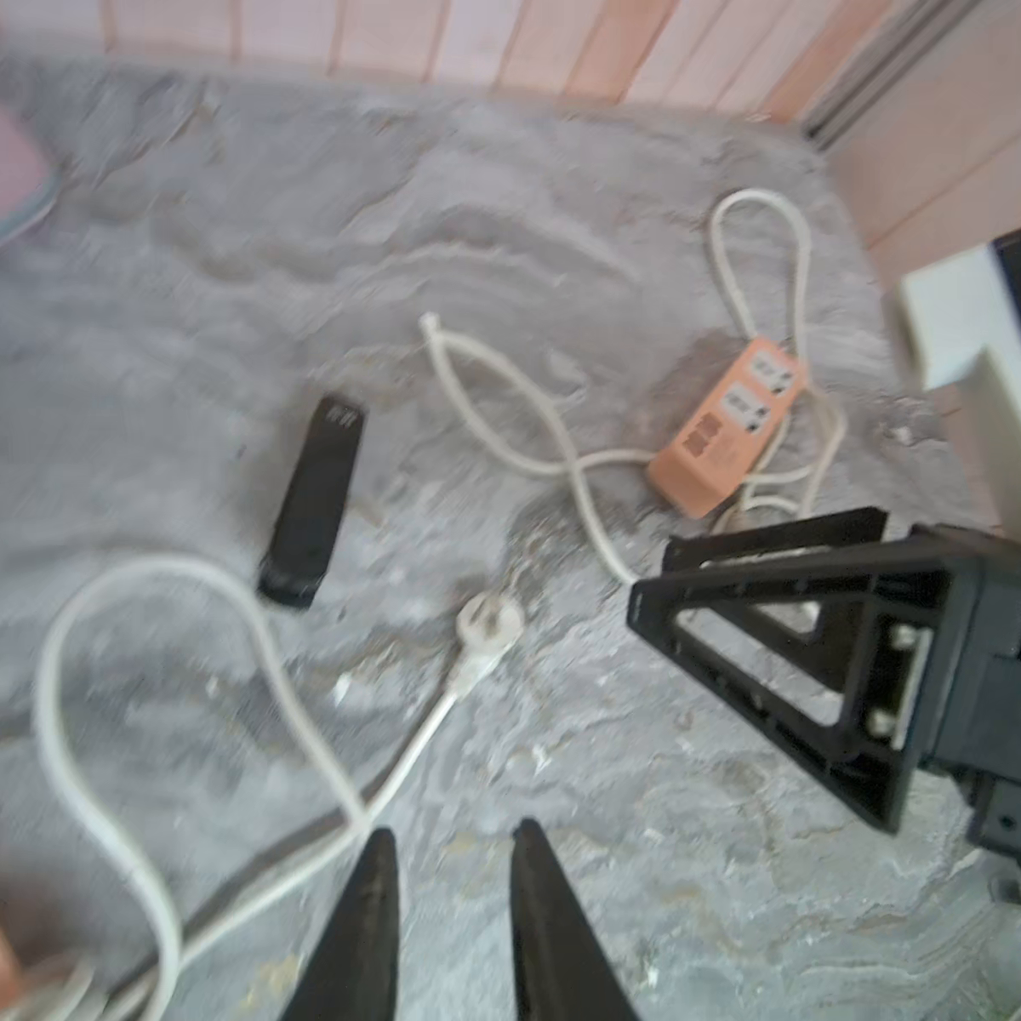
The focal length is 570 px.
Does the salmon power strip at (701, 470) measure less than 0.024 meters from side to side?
No
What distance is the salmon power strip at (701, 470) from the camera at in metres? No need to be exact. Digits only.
0.36
